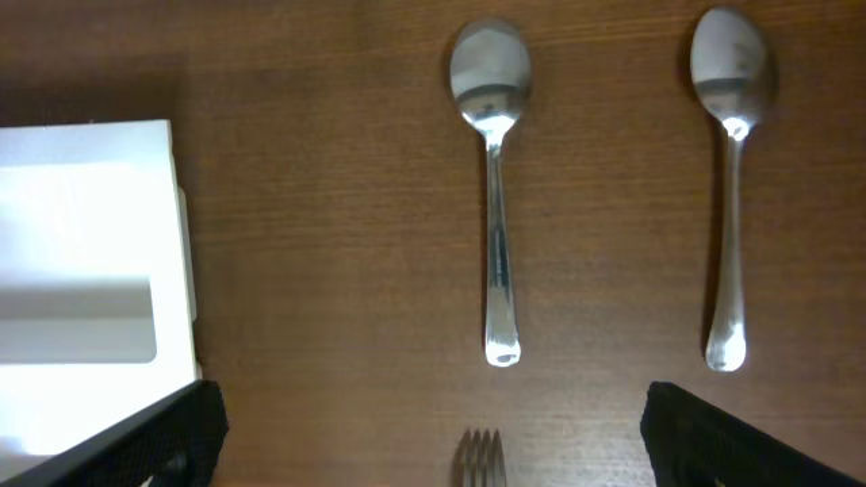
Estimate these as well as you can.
Question: If fog creeps into the image from the top edge, which of the fork located at (482, 459) or the spoon located at (491, 69) is swallowed first? Format: JSON
Answer: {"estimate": "the spoon"}

Question: If the photo were rotated 90 degrees clockwise, which would be further left: the spoon located at (491, 69) or the fork located at (482, 459)? Format: JSON
Answer: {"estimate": "the fork"}

